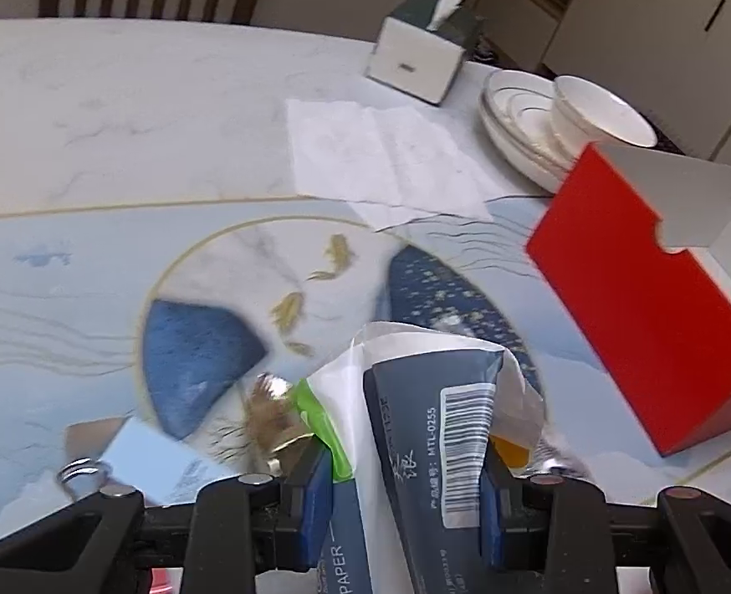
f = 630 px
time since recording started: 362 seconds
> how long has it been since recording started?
it's been 362 seconds since recording started.
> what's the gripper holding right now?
it's holding a dark blue and white paper package with a barcode on it.
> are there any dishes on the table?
yes, there are
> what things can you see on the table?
tissue box, napkins, plates, bowl, red box, crumpled packaging, silver ring
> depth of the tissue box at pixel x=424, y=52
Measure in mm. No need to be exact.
595
